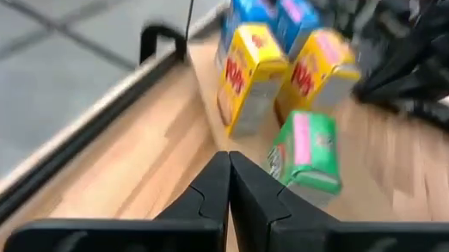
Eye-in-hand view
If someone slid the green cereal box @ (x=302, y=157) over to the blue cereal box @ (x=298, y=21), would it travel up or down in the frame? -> Up
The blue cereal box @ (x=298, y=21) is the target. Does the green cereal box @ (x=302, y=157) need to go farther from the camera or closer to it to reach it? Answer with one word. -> Farther
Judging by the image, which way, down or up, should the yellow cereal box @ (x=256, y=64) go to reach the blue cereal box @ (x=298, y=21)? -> Up
